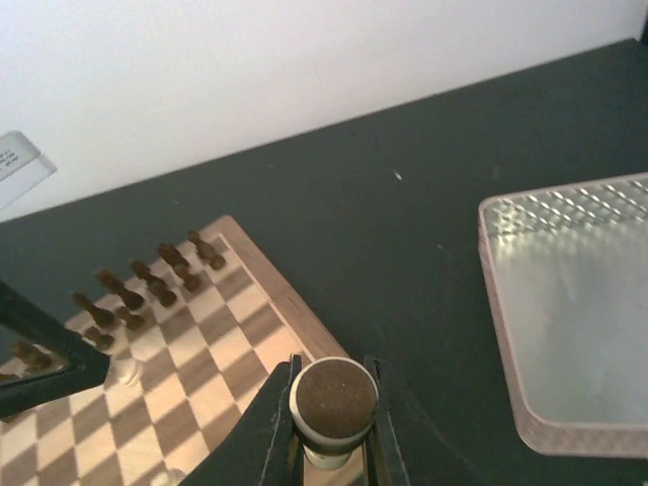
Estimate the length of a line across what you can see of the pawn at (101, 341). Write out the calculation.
Physical span: about 2.5 cm
Opposite edges: (85, 332), (110, 346)
Apparent span = sqrt((110 - 85)^2 + (346 - 332)^2) = 29 px
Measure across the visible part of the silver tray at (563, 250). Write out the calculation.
Physical span: about 18.5 cm
Opposite edges: (563, 186), (563, 454)
Apparent span = 454 - 186 = 268 px
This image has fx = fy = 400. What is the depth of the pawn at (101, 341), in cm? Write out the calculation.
Depth = focal length * physical span / apparent span = 400 * 2.5 / 29 = 34.5 cm
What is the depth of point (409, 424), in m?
0.06
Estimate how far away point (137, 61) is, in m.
0.51
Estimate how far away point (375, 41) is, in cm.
50.7
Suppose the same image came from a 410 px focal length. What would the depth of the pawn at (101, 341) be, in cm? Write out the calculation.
Depth = focal length * physical span / apparent span = 410 * 2.5 / 29 = 35.3 cm
